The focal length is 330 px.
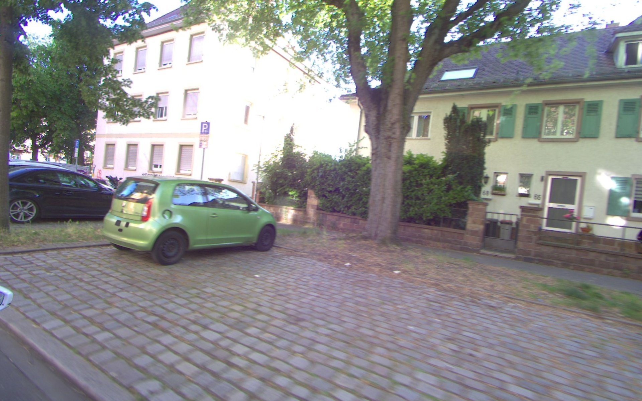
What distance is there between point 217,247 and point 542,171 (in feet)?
42.4

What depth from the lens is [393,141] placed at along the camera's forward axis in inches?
334

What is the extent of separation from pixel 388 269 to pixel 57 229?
734 centimetres

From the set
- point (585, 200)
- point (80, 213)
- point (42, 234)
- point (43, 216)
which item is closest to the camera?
point (42, 234)

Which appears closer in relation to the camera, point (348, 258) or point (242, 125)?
point (348, 258)

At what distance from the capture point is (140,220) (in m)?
5.41

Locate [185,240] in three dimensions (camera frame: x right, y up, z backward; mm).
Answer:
(-2479, -544, -5967)

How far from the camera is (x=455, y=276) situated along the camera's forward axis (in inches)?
260

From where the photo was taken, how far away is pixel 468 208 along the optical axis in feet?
36.6

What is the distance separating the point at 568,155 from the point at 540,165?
0.96 m

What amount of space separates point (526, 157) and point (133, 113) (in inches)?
550

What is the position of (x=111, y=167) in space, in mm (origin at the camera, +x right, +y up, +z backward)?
(-14302, 2706, -22367)

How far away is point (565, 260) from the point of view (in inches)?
371

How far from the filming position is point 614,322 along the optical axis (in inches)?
193

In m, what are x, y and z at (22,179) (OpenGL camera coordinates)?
(-7.35, 0.71, -8.10)

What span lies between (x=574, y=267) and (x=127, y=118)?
40.4 feet

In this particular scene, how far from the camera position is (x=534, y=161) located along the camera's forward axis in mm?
13306

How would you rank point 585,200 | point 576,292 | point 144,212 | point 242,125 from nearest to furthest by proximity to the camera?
point 144,212 < point 576,292 < point 585,200 < point 242,125

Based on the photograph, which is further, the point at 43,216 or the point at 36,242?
the point at 43,216

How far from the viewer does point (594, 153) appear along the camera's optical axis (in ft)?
40.6

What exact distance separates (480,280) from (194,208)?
18.4 feet

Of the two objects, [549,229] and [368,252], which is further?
[549,229]

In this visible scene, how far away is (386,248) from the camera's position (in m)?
8.09
